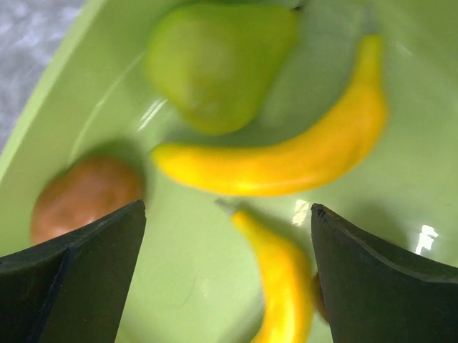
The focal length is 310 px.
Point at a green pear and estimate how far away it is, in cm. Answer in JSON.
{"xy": [220, 44], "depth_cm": 15.0}
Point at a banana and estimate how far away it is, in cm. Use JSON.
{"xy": [290, 167], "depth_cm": 17.5}
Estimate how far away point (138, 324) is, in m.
0.280
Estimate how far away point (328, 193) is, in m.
0.204
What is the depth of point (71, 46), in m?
0.155
